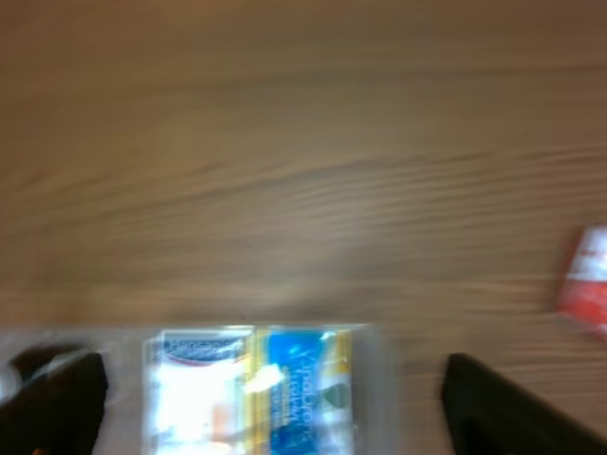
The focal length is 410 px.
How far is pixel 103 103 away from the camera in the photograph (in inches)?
16.54

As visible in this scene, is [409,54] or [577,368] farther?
[409,54]

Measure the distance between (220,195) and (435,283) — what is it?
22.1cm

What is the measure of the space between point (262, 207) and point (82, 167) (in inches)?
7.64

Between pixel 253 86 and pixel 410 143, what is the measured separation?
169mm

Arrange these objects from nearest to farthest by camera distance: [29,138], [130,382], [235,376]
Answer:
[235,376] → [130,382] → [29,138]

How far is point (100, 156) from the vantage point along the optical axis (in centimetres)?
41.0

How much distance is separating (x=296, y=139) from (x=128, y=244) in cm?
19.8

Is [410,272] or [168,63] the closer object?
[410,272]

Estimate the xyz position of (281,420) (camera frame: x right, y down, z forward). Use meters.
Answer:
(-0.019, 0.157, 0.333)

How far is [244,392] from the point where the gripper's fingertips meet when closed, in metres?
0.263

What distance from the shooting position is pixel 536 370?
0.379m

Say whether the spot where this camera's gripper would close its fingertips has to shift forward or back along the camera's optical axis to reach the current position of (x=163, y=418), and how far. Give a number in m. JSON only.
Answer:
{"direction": "forward", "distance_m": 0.233}

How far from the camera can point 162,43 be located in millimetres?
431

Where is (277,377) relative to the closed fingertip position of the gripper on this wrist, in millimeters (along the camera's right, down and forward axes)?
(-13, 89, 243)

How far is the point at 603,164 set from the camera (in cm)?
41.0

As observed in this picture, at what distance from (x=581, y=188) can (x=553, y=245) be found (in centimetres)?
6.2

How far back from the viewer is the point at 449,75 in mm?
425

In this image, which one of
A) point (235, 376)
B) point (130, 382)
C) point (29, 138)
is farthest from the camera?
point (29, 138)

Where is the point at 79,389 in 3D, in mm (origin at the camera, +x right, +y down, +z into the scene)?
(-45, 33, 78)

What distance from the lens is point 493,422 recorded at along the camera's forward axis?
0.250 feet

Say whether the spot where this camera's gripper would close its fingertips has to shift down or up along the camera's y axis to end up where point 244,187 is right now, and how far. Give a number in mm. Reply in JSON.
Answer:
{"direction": "up", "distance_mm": 74}

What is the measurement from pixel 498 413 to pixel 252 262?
0.330 meters

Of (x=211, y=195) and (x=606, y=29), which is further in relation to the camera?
(x=606, y=29)

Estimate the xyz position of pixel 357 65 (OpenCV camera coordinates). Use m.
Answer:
(0.054, -0.168, 0.427)

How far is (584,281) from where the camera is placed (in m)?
0.364

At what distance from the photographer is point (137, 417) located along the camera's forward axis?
36.8cm
